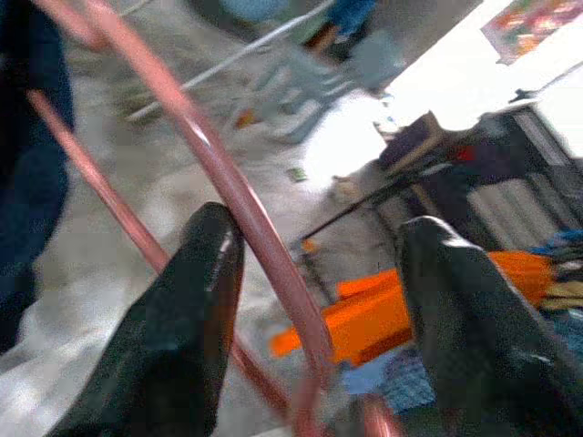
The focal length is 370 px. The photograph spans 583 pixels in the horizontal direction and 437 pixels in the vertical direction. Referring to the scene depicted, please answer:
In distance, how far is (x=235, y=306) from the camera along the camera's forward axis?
8.5 centimetres

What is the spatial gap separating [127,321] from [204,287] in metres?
0.01

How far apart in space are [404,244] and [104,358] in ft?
0.22

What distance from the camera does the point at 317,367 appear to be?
84mm

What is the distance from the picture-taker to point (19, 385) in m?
0.69

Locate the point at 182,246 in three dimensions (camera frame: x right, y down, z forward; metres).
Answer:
(-0.024, 0.007, 0.079)

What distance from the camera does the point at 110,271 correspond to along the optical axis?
0.88 metres

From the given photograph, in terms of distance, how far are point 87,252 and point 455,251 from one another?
95.8cm

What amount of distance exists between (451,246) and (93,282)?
0.94m

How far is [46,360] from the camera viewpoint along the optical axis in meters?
0.73

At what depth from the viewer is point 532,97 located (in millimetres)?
1164

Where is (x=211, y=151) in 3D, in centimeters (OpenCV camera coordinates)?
(-1.9, -1.4, 8.3)

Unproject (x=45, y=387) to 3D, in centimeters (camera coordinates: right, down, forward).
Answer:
(-48.3, 33.3, 70.7)

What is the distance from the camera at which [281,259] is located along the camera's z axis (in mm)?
85

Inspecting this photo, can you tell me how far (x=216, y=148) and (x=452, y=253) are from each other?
5.5 centimetres

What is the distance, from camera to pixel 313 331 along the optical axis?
0.09 meters

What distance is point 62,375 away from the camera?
734 millimetres
